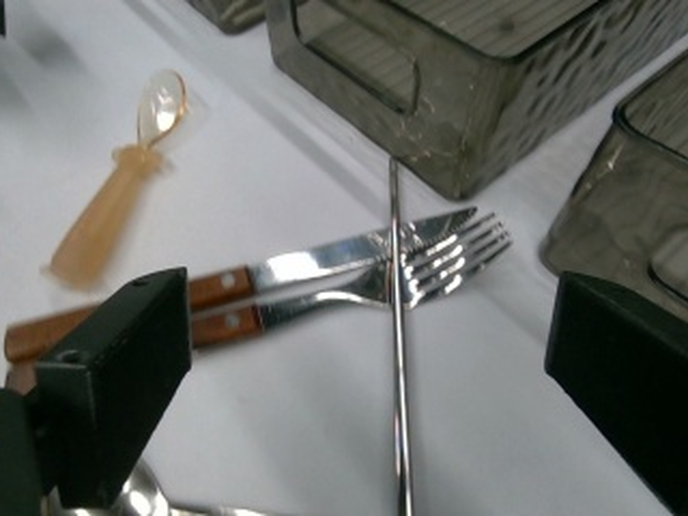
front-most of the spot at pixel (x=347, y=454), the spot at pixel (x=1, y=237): The spot at pixel (x=347, y=454).
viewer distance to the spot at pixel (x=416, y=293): 19.3 centimetres.
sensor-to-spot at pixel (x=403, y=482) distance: 15.7 centimetres.
